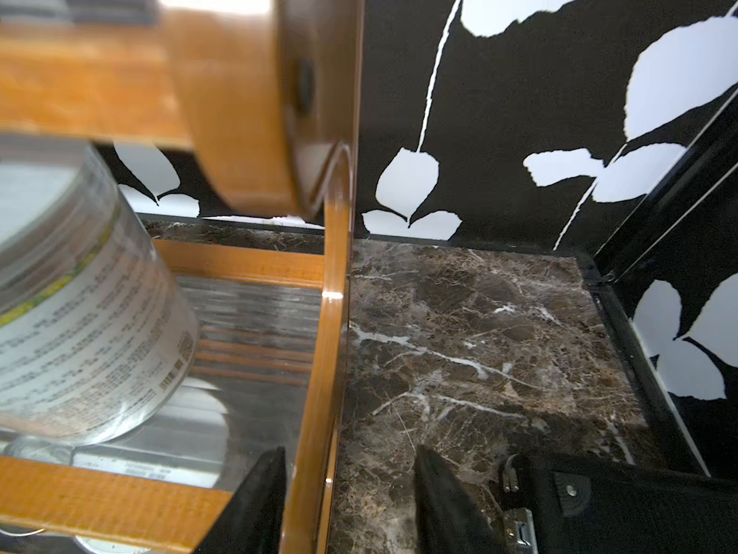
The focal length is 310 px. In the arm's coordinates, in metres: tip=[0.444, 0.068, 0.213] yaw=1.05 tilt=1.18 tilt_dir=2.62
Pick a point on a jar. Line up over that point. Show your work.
Jar: pixel (26, 298)
Going straight down, the gripper lands at: (344, 529)
Gap right in the image ≈ -0.084 m
Gap up in the image ≈ 0.026 m
Image right, in the arm's axes = (cos(yaw), sin(yaw)) = (cos(1.05), sin(1.05)) = (0.498, 0.867)
Image up, in the arm's axes = (-sin(yaw), cos(yaw)) = (-0.867, 0.498)
Move = gap right × image right + gap up × image up = -0.084 × (0.498, 0.867) + 0.026 × (-0.867, 0.498) = (-0.064, -0.060) m
Target = tip + move = (0.444, 0.068) + (-0.064, -0.060) = (0.380, 0.008) m
Length of the move = √((-0.064)² + (-0.060)²) = 0.088 m
Lined up to begin with (within 0.02 m)? 0.088 ≥ 0.02, so no
